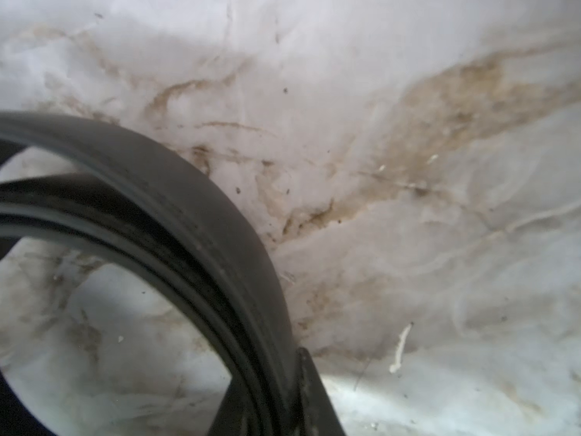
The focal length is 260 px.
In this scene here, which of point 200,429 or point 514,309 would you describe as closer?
point 514,309

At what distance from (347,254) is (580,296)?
6.7 cm

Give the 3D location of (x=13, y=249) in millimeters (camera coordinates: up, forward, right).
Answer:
(-12, 103, -117)

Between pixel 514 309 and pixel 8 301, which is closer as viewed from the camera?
pixel 514 309

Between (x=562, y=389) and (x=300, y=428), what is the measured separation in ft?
0.29

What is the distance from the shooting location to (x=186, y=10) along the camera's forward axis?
7.6cm

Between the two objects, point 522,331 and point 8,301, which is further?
point 8,301

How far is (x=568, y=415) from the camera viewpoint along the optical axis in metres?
0.09

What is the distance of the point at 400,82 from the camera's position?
0.07 metres

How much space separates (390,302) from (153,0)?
0.12 metres

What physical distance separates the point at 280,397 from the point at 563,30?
0.11 metres

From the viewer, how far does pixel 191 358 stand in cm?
10.4

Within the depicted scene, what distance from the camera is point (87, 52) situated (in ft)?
0.27

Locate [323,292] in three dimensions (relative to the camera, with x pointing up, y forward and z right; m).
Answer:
(-0.024, 0.091, 0.011)

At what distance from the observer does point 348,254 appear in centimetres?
8.7

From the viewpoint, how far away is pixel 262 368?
0.200 ft

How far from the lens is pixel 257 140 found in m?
0.08

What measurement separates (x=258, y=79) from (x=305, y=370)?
0.08 meters

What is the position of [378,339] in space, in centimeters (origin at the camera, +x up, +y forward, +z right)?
(-3.9, 9.2, 3.0)

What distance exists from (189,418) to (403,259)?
0.11 m

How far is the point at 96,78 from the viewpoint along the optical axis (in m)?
0.08
